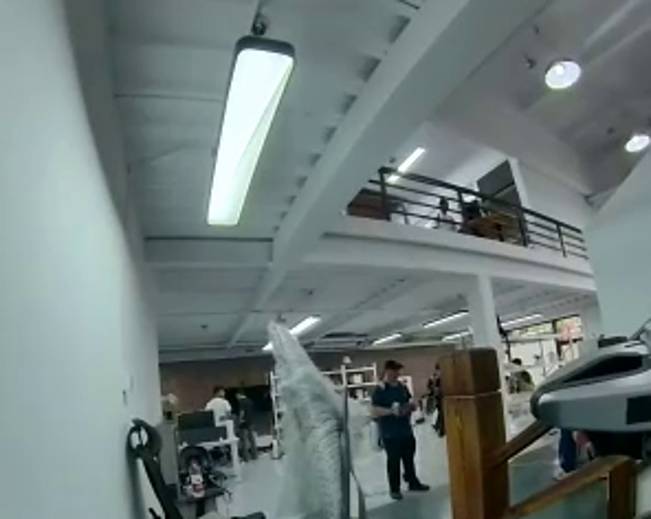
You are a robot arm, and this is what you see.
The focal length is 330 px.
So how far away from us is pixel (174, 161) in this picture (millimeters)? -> It's 1899 millimeters away.
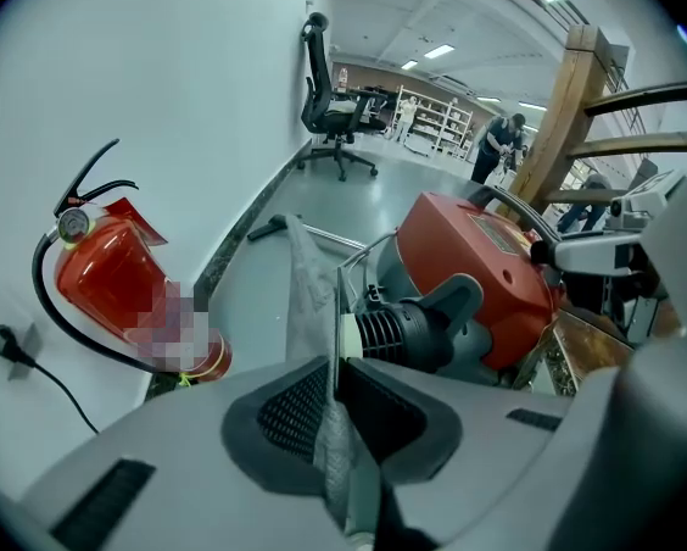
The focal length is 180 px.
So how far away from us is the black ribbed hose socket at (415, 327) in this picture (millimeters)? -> It's 122 millimeters away.
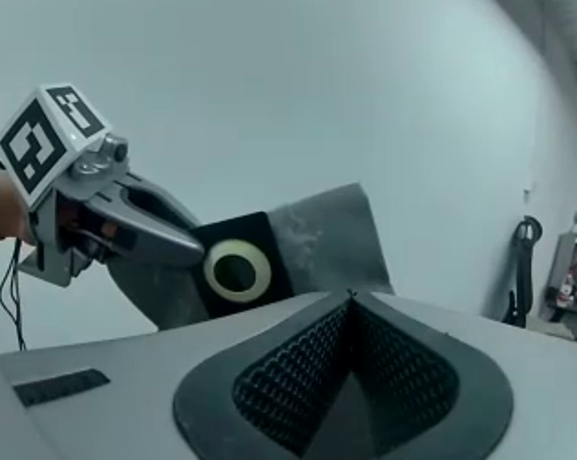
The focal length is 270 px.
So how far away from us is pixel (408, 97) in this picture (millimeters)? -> It's 743 millimeters away.
